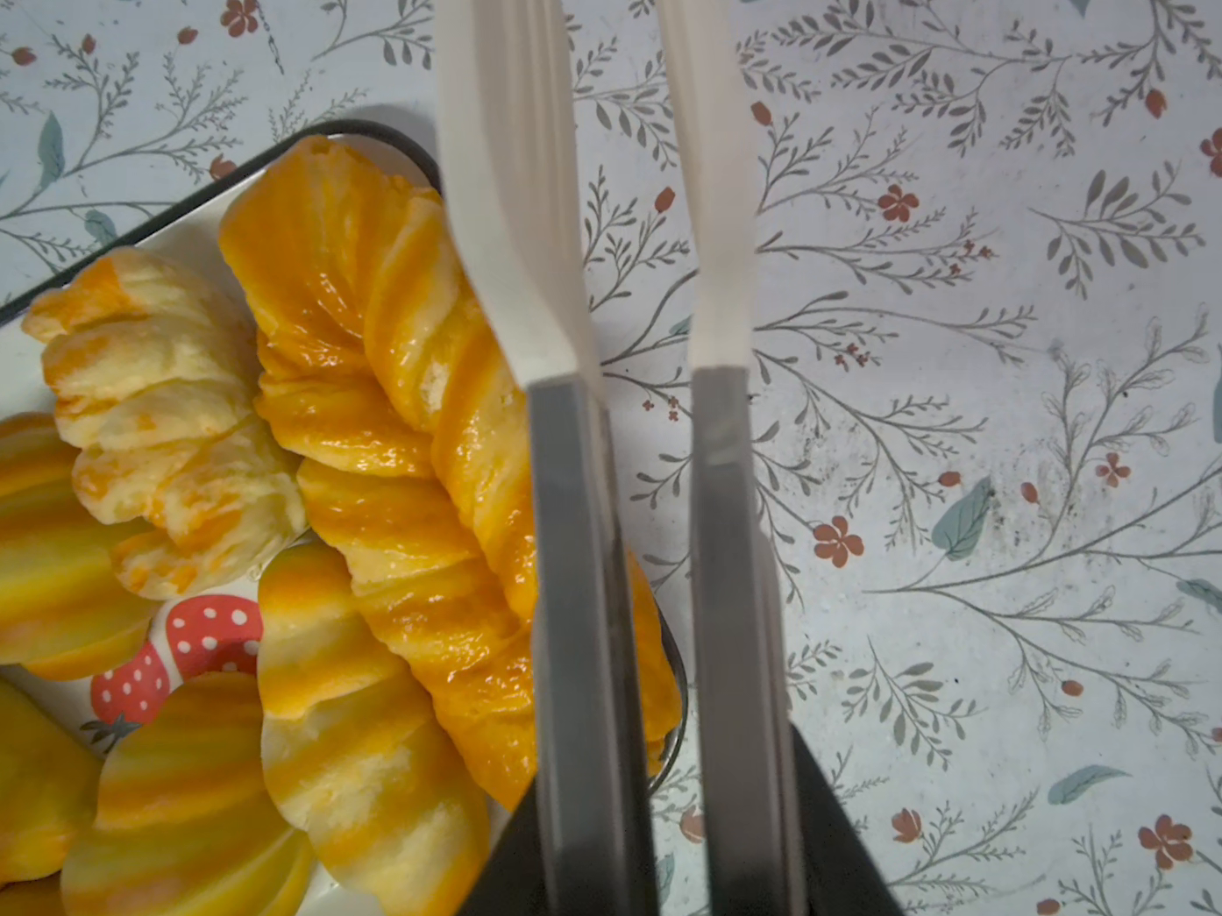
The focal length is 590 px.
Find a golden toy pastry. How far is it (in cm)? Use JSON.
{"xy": [152, 369], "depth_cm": 19.2}
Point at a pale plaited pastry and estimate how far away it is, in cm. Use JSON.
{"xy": [368, 781], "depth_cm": 19.0}
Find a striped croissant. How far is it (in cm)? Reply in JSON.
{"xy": [333, 237], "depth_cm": 18.9}
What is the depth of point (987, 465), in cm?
22.8
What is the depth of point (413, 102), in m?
0.24
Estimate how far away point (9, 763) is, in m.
0.21
